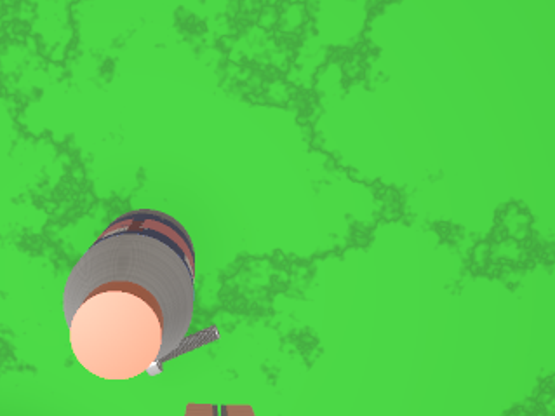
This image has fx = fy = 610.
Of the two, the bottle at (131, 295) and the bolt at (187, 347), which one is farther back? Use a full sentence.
From the camera's viewpoint, the farther of the bottle at (131, 295) and the bolt at (187, 347) is the bolt.
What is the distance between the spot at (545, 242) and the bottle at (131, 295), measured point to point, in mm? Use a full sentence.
A straight line from the spot at (545, 242) to the bottle at (131, 295) would be 225 millimeters long.
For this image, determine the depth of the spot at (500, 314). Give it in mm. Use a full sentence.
Seen from the camera, the spot at (500, 314) lies at a depth of 332 millimeters.
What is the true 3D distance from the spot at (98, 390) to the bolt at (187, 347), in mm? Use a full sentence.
In the real scene, the spot at (98, 390) and the bolt at (187, 347) are separated by 56 millimeters, point to point.
